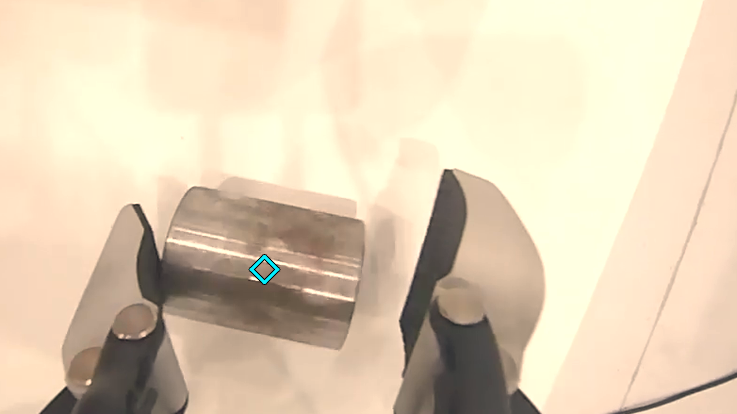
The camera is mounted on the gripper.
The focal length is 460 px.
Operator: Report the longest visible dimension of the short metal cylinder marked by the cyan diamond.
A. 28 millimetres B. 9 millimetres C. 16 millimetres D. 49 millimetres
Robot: D
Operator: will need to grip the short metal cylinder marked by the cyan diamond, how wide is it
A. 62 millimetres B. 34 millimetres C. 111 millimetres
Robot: B
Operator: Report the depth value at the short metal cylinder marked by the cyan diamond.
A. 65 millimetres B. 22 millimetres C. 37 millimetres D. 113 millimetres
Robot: D
